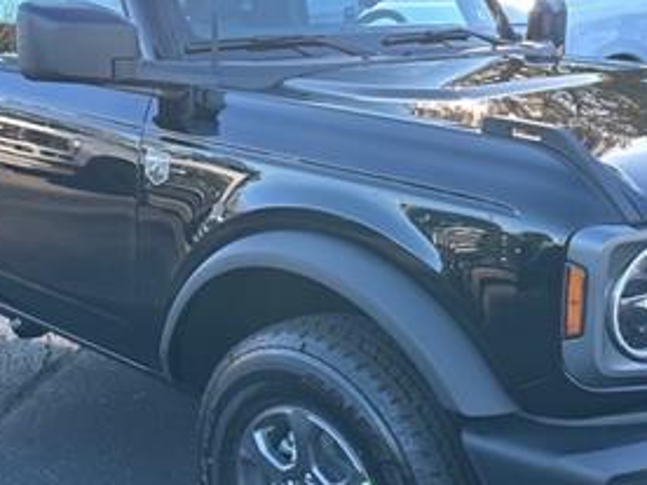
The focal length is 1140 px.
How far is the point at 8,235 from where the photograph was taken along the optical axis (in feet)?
12.5

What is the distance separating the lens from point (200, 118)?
10.0 feet

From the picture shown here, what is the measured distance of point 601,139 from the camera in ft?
8.61

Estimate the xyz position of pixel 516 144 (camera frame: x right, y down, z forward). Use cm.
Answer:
(42, -21, 247)

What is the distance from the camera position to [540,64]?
146 inches

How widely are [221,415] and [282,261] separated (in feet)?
1.63

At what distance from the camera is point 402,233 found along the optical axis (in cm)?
256

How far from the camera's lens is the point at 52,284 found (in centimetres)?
370

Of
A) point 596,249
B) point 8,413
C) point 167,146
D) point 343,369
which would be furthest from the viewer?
point 8,413

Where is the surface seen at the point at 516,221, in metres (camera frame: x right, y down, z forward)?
(0.40, -0.04, 2.37)

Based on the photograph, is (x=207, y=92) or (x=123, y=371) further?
(x=123, y=371)

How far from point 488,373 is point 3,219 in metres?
2.00

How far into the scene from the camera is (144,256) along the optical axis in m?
3.26

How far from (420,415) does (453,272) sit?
1.12 feet

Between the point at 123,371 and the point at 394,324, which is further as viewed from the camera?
the point at 123,371

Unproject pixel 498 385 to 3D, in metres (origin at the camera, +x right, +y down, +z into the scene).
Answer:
(0.38, 0.31, 2.45)

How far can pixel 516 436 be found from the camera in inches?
94.7

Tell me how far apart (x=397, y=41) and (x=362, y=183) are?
1.21 m

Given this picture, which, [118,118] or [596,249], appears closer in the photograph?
[596,249]

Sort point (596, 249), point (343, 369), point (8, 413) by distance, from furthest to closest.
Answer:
point (8, 413) → point (343, 369) → point (596, 249)

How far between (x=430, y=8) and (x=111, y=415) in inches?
79.0

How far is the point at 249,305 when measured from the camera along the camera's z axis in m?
3.17

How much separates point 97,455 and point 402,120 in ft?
6.81
